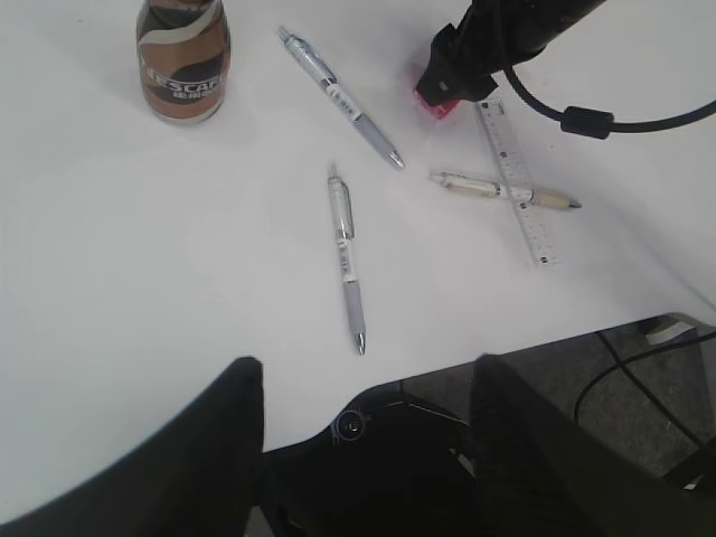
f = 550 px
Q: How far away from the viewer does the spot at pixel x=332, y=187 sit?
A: 42.8 centimetres.
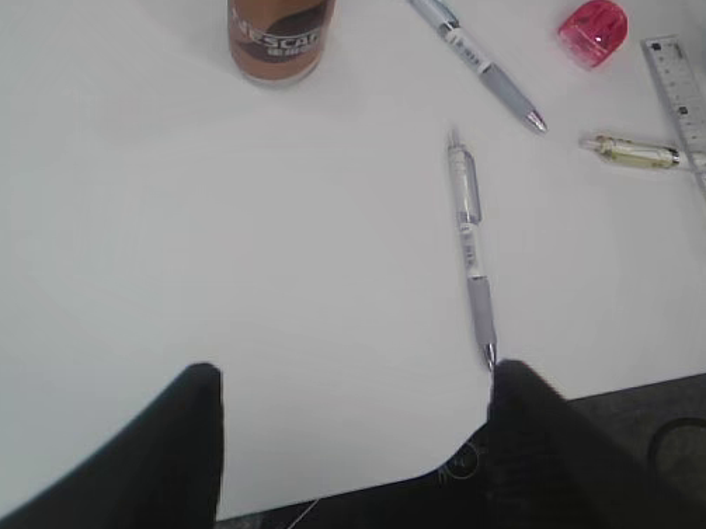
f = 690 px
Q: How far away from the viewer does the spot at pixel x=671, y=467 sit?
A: 136.7 centimetres.
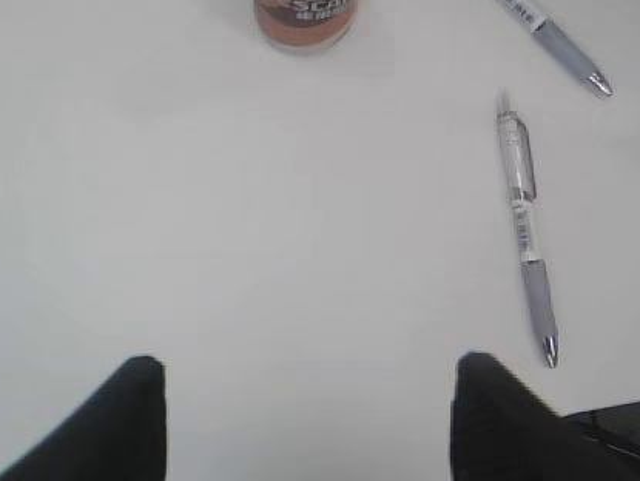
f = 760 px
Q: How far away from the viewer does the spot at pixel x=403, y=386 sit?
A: 39.5 centimetres.
